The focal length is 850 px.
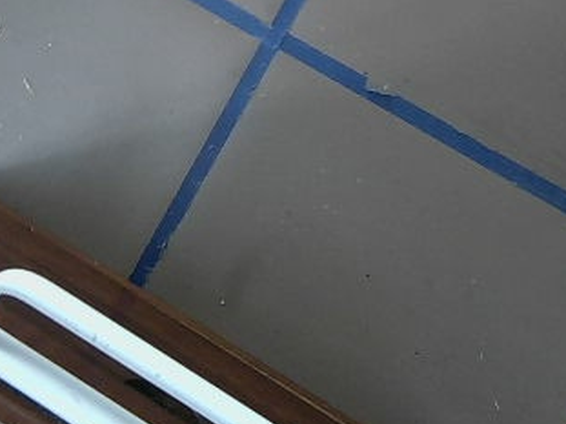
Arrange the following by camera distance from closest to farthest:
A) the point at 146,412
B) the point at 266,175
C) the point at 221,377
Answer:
the point at 146,412 → the point at 221,377 → the point at 266,175

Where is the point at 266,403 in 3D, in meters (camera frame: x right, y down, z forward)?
(-0.008, 0.094, 0.421)

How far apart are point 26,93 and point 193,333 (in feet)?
0.536

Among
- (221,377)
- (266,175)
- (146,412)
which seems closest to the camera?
(146,412)

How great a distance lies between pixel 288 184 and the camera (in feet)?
1.479

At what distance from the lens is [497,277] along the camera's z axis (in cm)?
44.1

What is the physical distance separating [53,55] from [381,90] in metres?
0.180

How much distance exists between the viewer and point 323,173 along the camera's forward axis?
1.467 ft

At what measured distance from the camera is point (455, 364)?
450 millimetres

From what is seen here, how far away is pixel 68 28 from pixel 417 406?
278mm

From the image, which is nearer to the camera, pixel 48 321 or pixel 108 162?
pixel 48 321

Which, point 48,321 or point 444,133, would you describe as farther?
point 444,133

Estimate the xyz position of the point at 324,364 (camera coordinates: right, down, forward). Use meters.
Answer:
(0.022, 0.083, 0.461)

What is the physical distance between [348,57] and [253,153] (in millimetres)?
71

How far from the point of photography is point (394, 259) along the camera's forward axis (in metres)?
0.448

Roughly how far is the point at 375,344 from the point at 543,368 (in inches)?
3.37

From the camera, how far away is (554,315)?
43.9 cm

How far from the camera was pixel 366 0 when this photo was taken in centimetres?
43.2

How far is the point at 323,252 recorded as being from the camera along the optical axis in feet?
1.485

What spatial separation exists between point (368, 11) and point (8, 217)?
22.3cm

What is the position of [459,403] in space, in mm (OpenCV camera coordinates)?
(93, 100, 452)

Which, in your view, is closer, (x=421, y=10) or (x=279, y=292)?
(x=421, y=10)

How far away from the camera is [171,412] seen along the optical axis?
0.356 meters
